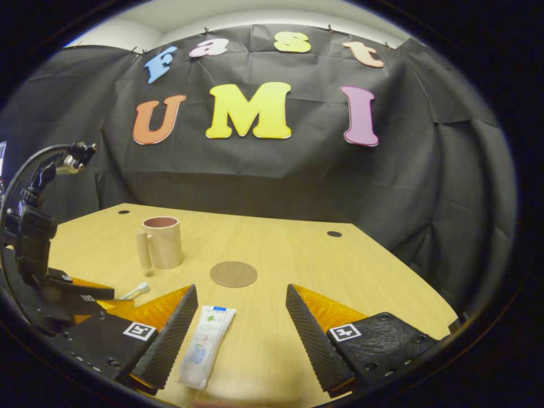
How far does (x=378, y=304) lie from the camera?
239 mm

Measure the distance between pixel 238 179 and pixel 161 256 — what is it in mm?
476

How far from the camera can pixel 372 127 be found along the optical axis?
1.920ft

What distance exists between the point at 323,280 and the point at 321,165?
0.487 meters

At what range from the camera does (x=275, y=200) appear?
0.722 m

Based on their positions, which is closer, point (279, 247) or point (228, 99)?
point (279, 247)

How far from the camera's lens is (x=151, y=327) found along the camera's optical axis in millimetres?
55

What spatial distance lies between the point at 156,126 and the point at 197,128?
264 millimetres

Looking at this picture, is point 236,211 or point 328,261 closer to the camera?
point 328,261

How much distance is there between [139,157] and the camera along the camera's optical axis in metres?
0.704

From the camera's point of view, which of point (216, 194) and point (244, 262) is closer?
point (244, 262)

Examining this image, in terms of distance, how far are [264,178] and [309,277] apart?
1.533 feet

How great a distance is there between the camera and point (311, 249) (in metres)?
0.472

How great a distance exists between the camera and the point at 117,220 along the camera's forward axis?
505 millimetres

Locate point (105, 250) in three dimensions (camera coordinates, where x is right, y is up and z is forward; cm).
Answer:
(-42.4, -13.6, 30.4)

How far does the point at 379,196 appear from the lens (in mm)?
650

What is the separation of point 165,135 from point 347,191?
86.0 cm

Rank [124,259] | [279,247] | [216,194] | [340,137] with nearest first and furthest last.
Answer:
[124,259], [279,247], [340,137], [216,194]

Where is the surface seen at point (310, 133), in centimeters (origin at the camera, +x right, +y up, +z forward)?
(15.9, 31.0, 65.1)

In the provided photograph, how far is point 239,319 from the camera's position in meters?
0.212

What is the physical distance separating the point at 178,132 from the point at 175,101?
9.36 inches

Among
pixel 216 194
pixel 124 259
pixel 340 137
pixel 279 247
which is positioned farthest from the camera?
pixel 216 194

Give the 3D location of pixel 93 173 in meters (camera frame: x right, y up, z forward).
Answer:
(-1.050, 0.224, 0.667)
